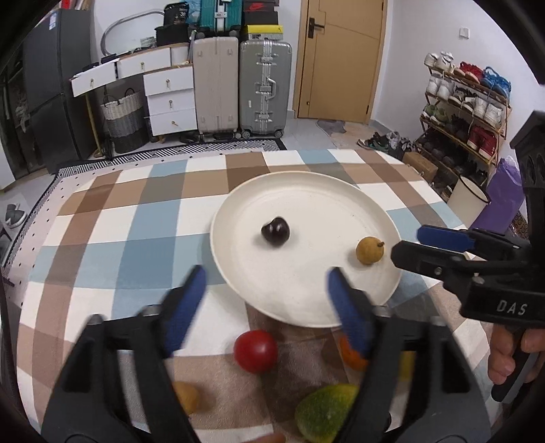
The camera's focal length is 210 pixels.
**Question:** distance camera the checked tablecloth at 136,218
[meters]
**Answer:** 0.229 m.

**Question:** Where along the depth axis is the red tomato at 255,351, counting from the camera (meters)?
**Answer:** 0.113 m.

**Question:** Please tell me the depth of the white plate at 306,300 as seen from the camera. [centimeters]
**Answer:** 16.7 cm.

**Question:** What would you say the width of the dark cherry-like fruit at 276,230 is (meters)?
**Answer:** 0.025 m.

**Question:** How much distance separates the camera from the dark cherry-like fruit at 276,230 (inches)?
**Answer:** 7.6 in.

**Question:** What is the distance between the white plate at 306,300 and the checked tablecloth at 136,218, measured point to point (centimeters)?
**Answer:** 22.0 cm.

